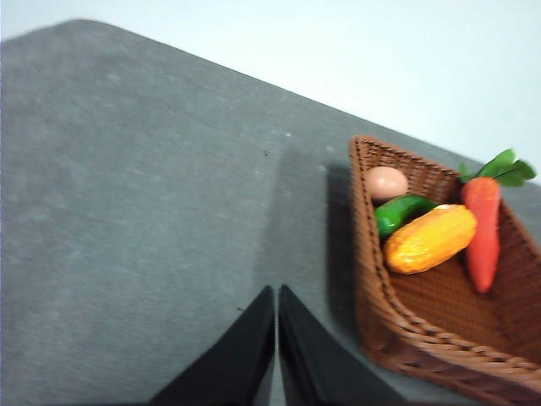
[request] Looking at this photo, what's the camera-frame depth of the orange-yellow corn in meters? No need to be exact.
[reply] 0.34 metres
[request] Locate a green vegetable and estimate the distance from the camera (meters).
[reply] [400, 211], 0.39 metres
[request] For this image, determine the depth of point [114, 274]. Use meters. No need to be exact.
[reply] 0.26 metres
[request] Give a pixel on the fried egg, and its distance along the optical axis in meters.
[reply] can't see any fried egg
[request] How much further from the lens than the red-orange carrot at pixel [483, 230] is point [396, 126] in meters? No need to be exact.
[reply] 0.36 metres
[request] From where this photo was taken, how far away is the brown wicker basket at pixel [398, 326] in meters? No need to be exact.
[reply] 0.22 metres
